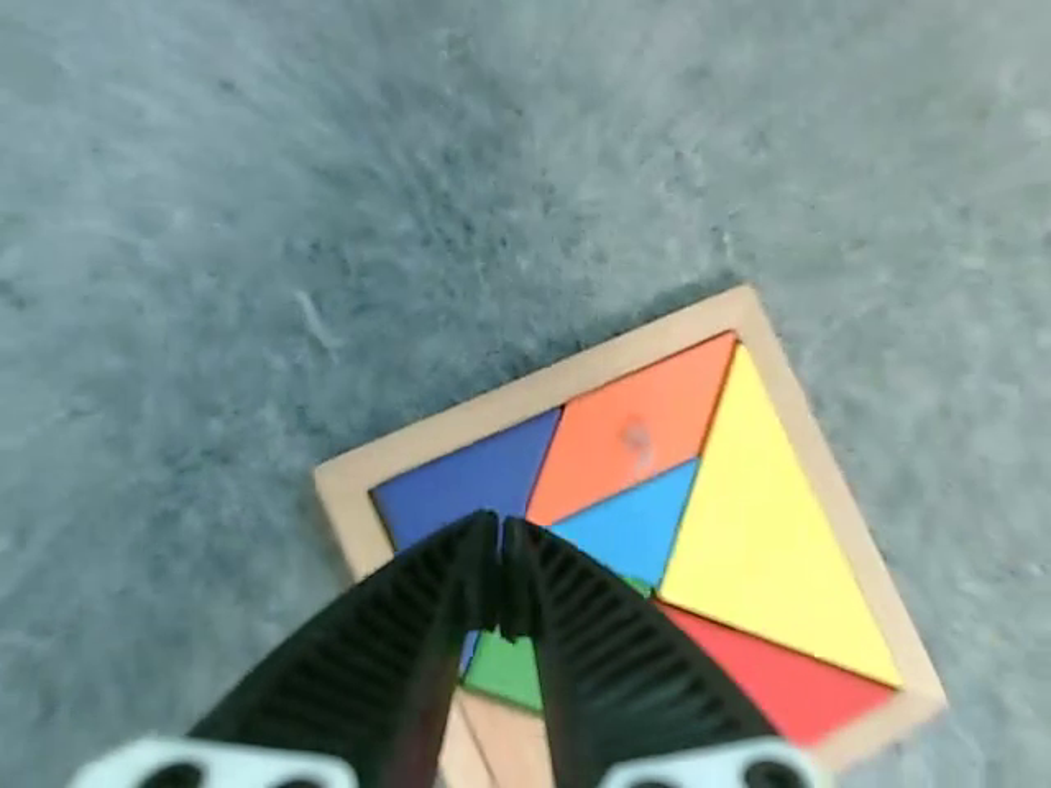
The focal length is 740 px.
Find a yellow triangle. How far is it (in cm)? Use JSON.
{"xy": [757, 565], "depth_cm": 18.4}
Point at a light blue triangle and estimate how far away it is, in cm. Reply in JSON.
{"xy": [626, 532], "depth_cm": 17.9}
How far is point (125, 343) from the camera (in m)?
0.17
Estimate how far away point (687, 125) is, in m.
0.21
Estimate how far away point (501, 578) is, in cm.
12.3
